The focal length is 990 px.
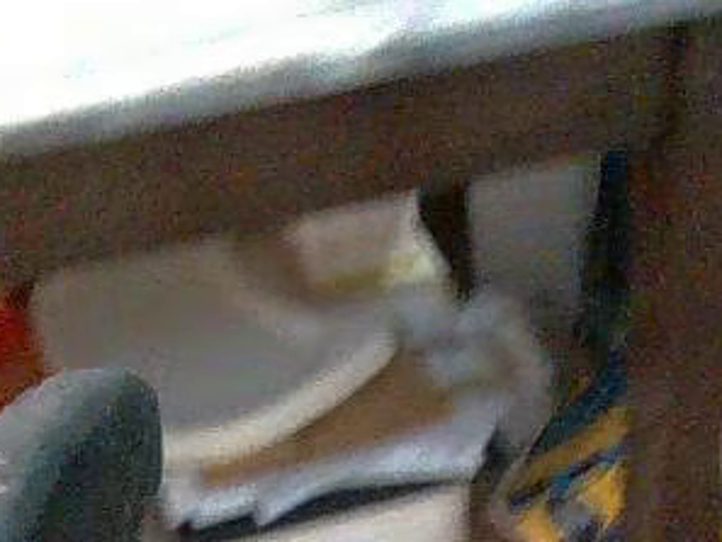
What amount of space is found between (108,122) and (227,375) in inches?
20.83

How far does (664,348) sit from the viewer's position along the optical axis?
2.021 feet

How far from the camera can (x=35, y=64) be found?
486 millimetres

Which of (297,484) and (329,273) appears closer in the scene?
(297,484)

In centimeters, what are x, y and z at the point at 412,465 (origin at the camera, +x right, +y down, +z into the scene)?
(4.5, 17.2, 86.5)

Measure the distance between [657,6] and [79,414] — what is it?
0.44m

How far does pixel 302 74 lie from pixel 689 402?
0.36 meters

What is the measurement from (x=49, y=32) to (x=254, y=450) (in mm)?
452

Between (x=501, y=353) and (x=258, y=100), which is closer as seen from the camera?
(x=258, y=100)

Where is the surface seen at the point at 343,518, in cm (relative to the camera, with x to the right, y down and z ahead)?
(-1.5, 21.9, 86.1)

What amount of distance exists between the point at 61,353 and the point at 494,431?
0.43 metres

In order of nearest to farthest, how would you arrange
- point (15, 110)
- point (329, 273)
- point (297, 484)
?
point (15, 110), point (297, 484), point (329, 273)

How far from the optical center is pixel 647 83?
1.659 ft

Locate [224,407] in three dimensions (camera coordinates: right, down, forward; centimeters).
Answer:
(-12.3, 12.4, 89.5)

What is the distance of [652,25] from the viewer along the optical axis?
0.49 meters

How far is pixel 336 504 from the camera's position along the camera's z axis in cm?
86.3

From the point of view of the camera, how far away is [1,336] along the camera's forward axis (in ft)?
3.31

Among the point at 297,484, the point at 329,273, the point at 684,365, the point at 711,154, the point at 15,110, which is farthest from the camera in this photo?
the point at 329,273

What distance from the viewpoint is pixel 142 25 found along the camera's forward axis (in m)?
0.52

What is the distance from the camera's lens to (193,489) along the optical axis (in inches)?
33.55

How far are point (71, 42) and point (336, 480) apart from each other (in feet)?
1.54

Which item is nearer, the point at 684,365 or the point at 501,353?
the point at 684,365

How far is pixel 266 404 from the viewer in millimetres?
891
